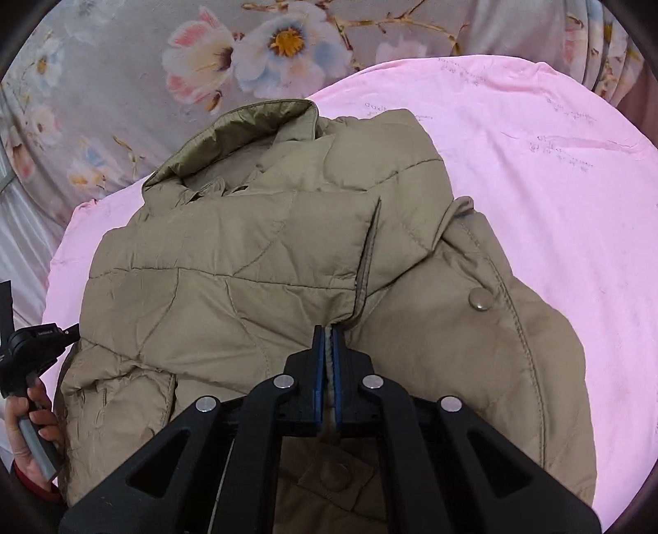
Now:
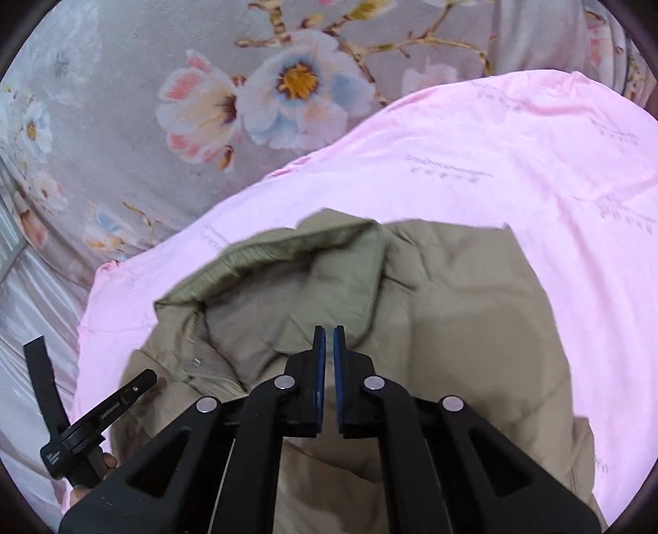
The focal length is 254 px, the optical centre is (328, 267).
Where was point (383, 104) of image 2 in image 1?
[357, 69]
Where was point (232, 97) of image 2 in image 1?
[230, 49]
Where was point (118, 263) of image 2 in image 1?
[96, 201]
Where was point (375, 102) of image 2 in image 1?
[350, 67]
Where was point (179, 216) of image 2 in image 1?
[162, 153]
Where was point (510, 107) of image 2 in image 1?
[469, 81]
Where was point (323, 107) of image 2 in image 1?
[304, 66]
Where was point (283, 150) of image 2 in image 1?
[264, 98]
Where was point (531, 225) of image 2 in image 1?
[460, 147]
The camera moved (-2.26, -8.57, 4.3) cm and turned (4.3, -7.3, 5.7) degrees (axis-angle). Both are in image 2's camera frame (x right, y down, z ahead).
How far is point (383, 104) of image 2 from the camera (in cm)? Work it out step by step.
In image 1: (357, 69)
Lens distortion: too large to triangulate
Estimated depth ~ 35.2 cm
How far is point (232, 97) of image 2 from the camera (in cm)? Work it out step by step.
In image 1: (230, 49)
Lens distortion: too large to triangulate
Estimated depth ~ 31.4 cm
